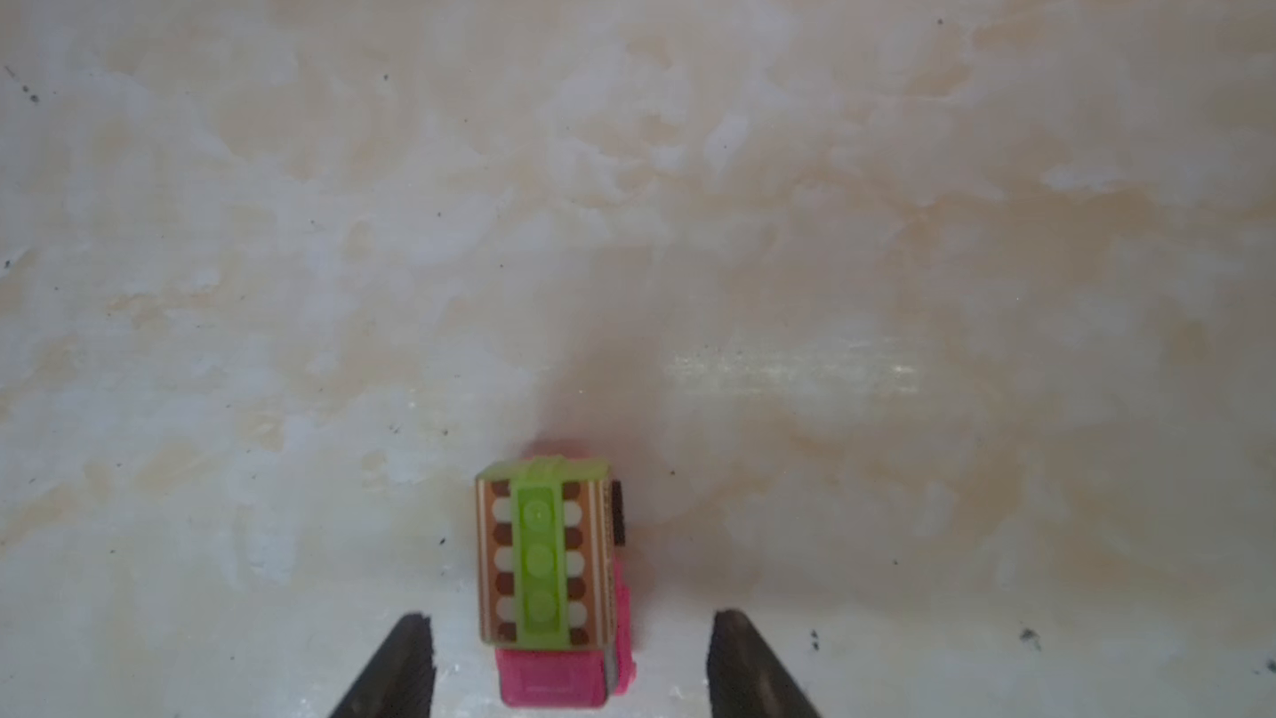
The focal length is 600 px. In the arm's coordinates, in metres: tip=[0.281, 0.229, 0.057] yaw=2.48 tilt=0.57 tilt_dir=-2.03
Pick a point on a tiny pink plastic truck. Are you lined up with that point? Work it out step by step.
Tiny pink plastic truck: pixel (553, 591)
Going straight down, the gripper lands at: (572, 602)
Offset right in the picture ≈ -0.003 m
Offset up in the picture ≈ 0.001 m
Picture right, in the arm's axes = (cos(yaw), sin(yaw)) = (cos(2.48), sin(2.48)) = (-0.789, 0.614)
Picture up, in the arm's axes = (-sin(yaw), cos(yaw)) = (-0.614, -0.789)
Move = offset right × picture right + offset up × picture up = -0.003 × (-0.789, 0.614) + 0.001 × (-0.614, -0.789) = (0.002, -0.003) m
Goal = tip + move = (0.281, 0.229) + (0.002, -0.003) = (0.283, 0.226) m
Length of the move = √(0.002² + (-0.003)²) = 0.004 m
Lined up (within 0.02 m)? 0.004 < 0.02, so yes
